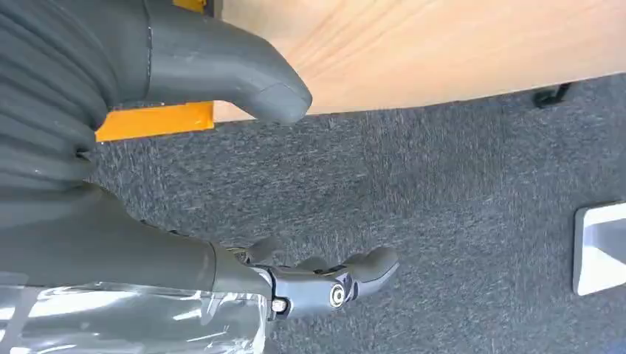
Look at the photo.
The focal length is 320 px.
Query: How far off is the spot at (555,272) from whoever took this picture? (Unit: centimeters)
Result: 123.3 cm.
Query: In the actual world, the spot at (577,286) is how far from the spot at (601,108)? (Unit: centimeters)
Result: 70.2 cm.
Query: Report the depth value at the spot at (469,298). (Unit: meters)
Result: 1.105 m.
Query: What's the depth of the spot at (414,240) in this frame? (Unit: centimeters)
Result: 100.2 cm.
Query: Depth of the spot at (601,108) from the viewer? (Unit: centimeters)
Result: 122.3 cm.
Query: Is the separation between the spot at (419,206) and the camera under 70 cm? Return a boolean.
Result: False
